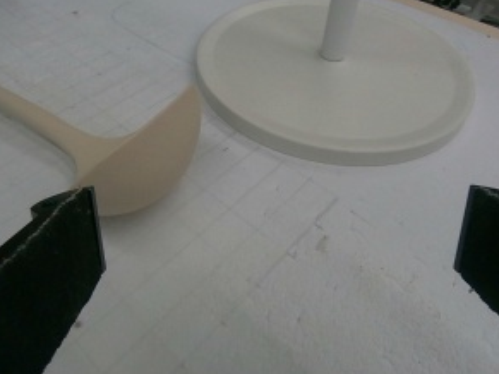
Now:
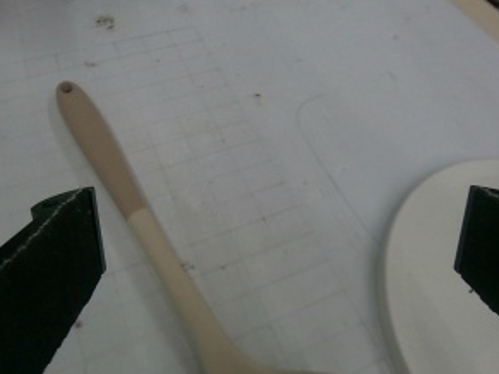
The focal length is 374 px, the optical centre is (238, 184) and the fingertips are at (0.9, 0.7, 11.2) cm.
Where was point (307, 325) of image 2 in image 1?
[150, 117]
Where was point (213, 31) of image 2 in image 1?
out of view
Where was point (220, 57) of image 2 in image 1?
out of view
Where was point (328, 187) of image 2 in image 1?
[147, 46]
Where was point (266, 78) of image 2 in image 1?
[79, 2]
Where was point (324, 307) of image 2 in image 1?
[161, 105]
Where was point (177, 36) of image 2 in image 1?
out of view
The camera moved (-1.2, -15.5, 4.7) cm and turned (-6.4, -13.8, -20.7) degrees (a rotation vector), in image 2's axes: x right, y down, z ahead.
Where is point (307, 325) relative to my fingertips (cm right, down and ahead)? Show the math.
In image 1: (150, 117)
Lens distortion: small
Corrected for the turn = (150, 117) rotated by (6.4, 13.8, 20.7) degrees = (276, 64)
Disparity in y = 64 − 325 = -261 px
Pixels from centre = 64 − 184 = -120 px
Depth = (focal length × move down − pixels from centre × move ahead) / disparity = (374 × (-15.5) − (-120) × 4.7) / (-261) = (-5797 − (-564)) / (-261) = -5233 / (-261) = 20.0 cm
Right of the camera = (x − centre x) × depth / focal length = (307 − 238) × 20.0 / 374 = 3.7 cm
Down from the camera = (y − centre y) × depth / focal length = (325 − 184) × 20.0 / 374 = 7.5 cm
Offset = (right, down, depth) − fingertips = (3.7, 7.5, 20.0) − (0.9, 0.7, 11.2) = (2.8, 6.8, 8.8) cm
Between the fingers? no
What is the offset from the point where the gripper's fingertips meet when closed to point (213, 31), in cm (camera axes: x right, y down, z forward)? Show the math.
In image 1: out of view, so can't triangulate
Depth ≈ 33.1 cm
Right of the camera = (x − centre x) × depth / focal length = (213 − 238) × 33.1 / 374 = -2.2 cm
Down from the camera = (y − centre y) × depth / focal length = (31 − 184) × 33.1 / 374 = -13.5 cm
Offset = (right, down, depth) − fingertips = (-2.2, -13.5, 33.1) − (0.9, 0.7, 11.2) = (-3.1, -14.2, 21.9) cm
Between the fingers? no
